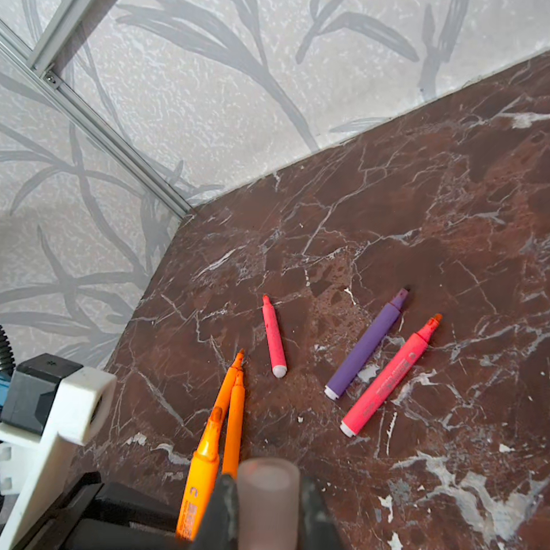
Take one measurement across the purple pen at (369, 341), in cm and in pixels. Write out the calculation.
Actual size ≈ 11.8 cm
Edges: (329, 397), (407, 290)
Size in the image = √((407 - 329)² + (397 - 290)²) = 132 px
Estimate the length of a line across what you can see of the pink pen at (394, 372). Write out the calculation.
Actual size ≈ 12.3 cm
Edges: (344, 432), (442, 316)
Size in the image = √((442 - 344)² + (432 - 316)²) = 152 px
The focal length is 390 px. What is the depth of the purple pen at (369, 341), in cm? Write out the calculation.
Distance = focal length · actual size / size in the image = 390 · 11.8 / 132 = 34.9 cm
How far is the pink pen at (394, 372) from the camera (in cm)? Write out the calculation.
Distance = focal length · actual size / size in the image = 390 · 12.3 / 152 = 31.6 cm
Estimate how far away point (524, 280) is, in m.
0.308
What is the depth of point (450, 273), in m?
0.357
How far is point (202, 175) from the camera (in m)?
0.858
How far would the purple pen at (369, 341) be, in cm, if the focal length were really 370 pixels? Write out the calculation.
Distance = focal length · actual size / size in the image = 370 · 11.8 / 132 = 33.1 cm
